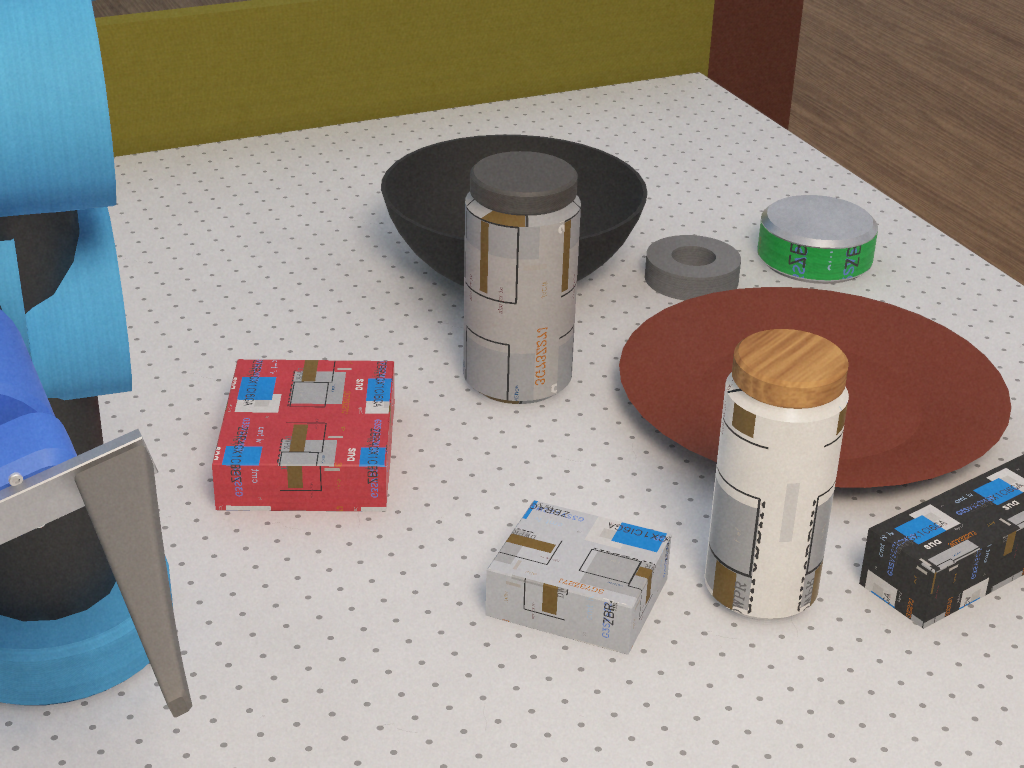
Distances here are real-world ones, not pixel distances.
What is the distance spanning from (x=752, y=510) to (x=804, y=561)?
0.141 feet

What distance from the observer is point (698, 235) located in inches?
49.00

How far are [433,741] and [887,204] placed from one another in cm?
70.2

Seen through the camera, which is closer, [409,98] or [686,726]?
[686,726]

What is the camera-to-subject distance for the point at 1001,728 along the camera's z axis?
0.788 m

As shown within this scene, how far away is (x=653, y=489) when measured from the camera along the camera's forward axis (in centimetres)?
95.3

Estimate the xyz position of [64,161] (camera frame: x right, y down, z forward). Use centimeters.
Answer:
(-17.2, -8.5, 62.7)

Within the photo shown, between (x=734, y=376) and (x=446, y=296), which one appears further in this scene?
(x=446, y=296)

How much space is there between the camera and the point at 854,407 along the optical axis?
102.9cm

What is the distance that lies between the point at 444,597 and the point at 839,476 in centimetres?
24.6

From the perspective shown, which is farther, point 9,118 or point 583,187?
point 583,187

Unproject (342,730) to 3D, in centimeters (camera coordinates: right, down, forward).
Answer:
(-8.0, 16.4, 77.5)

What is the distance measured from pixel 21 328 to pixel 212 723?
220 mm

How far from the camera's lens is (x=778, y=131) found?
1.426m

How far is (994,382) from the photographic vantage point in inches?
40.61

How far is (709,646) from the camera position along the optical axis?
83.4 centimetres

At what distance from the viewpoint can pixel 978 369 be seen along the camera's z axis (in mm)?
1047
